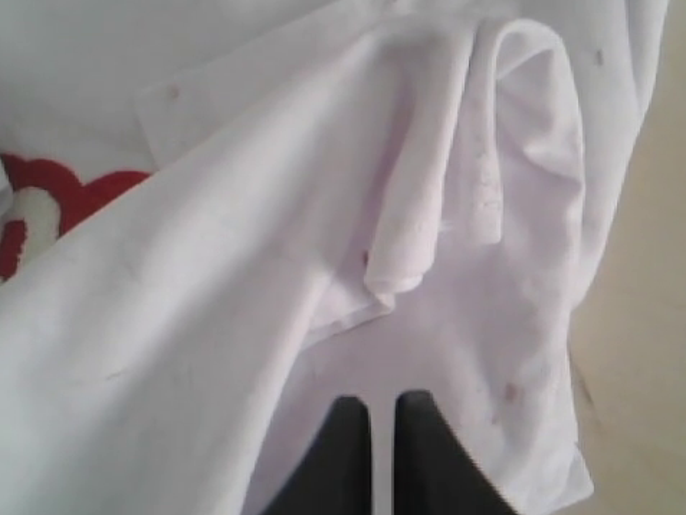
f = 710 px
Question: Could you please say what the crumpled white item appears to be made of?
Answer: It appears to be made of soft fabric.

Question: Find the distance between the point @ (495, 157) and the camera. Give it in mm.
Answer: The depth of the point @ (495, 157) is 191 millimetres.

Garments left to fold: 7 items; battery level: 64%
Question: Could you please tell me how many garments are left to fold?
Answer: 7 items

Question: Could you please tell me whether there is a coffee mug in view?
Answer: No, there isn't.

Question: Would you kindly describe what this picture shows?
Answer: A crumpled white cloth item with a red printed design lies on a pale tan surface, with two dark gripper tips at the bottom edge.

